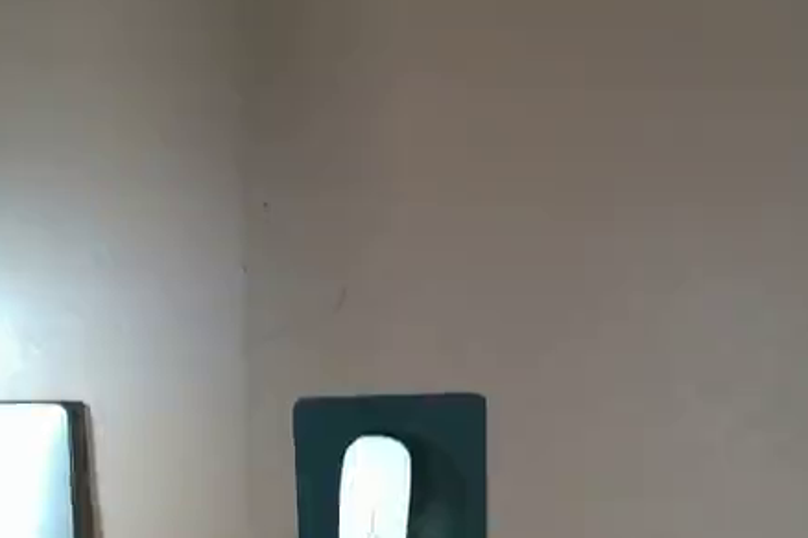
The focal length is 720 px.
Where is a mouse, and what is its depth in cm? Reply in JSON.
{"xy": [373, 496], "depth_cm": 59.7}
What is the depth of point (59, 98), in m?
0.572
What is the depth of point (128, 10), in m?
0.567
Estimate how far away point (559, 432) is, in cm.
61.4
